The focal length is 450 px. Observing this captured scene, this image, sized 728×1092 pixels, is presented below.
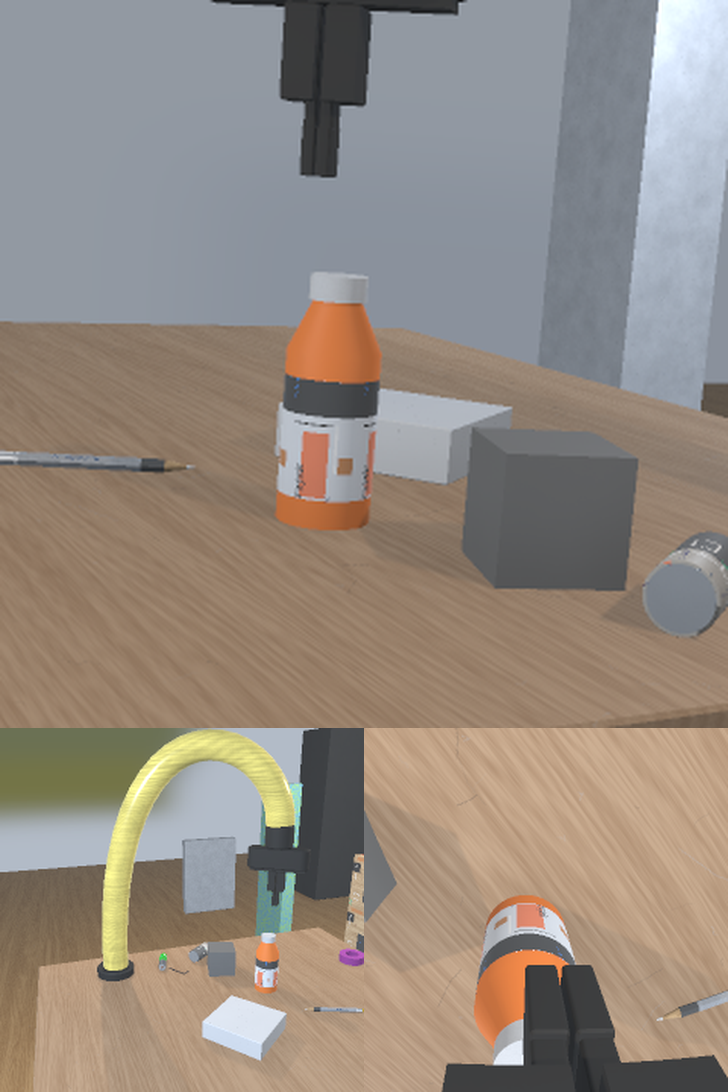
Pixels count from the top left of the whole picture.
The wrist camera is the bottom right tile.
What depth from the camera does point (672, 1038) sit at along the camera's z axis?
0.32 m

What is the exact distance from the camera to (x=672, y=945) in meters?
0.29

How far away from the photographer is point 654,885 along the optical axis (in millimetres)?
277

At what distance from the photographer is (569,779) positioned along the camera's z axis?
25.1cm

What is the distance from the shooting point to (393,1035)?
303 mm

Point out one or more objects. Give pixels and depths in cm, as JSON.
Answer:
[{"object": "bottle", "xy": [505, 959], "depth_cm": 19.7}]
